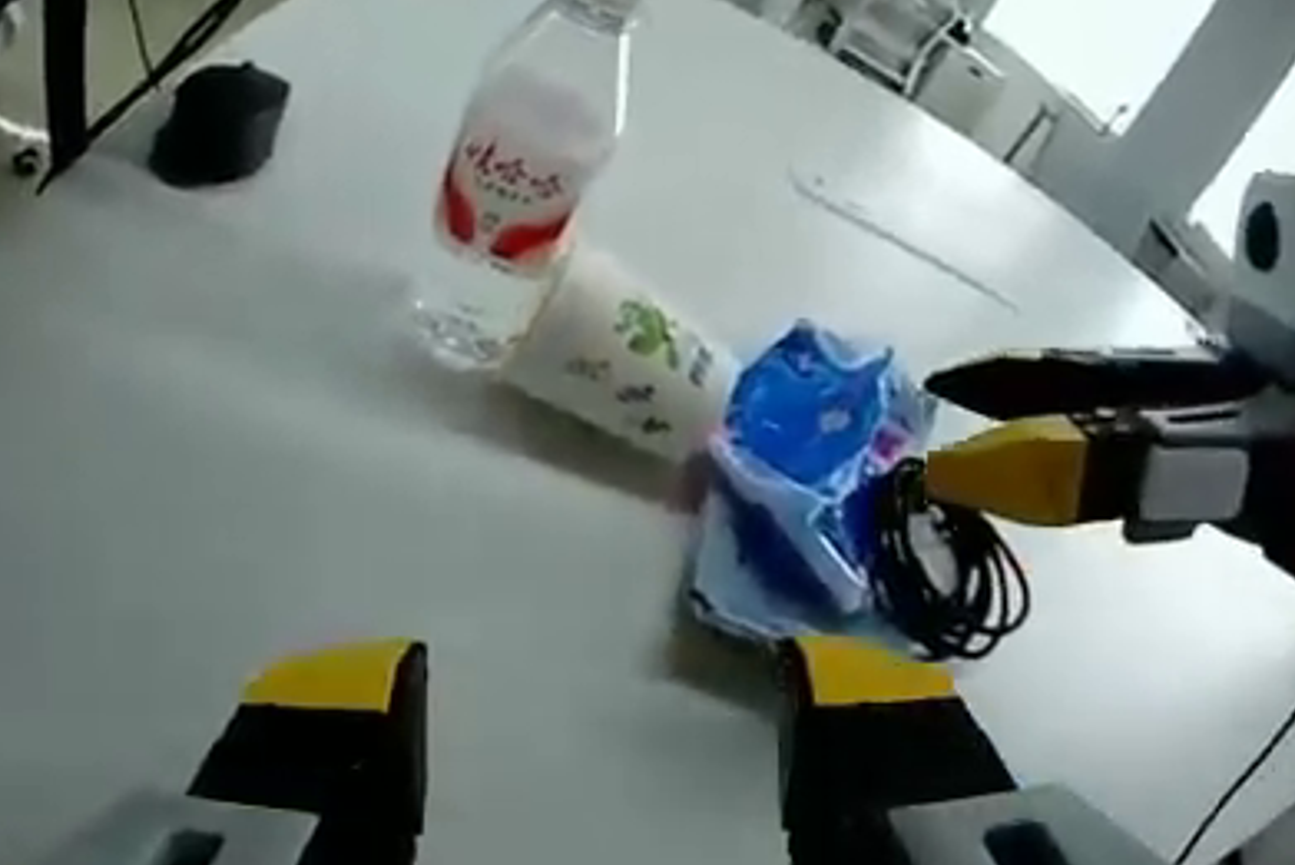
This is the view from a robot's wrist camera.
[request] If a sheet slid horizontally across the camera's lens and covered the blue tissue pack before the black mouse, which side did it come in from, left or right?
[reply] right
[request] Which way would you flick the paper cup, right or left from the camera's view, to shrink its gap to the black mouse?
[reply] left
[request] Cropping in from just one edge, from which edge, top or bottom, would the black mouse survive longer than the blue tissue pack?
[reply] bottom
